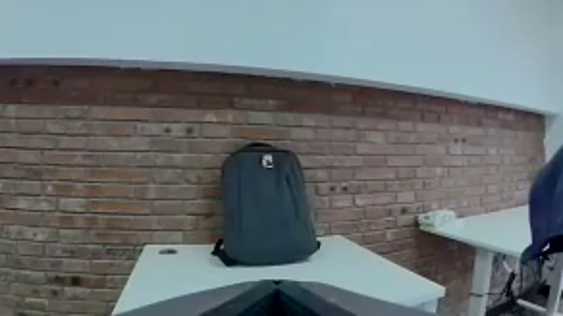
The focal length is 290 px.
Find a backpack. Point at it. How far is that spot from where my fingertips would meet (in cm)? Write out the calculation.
Where the fingertips would meet: at (287, 276), depth ≈ 11.0 cm
Backpack: at (267, 216), depth ≈ 87.1 cm
Forward = object depth − fingertip depth = 87.1 − 11.0 = 76.1 cm
Right of the fingertips ≈ -0.9 cm
Down from the fingertips ≈ 17.2 cm
Straight-line distance = √(forward² + right² + down²) = √(76.1² + (-0.9)² + 17.2²) = 78.0 cm
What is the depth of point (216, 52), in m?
0.975
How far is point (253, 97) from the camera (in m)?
1.155
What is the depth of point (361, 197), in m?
1.254
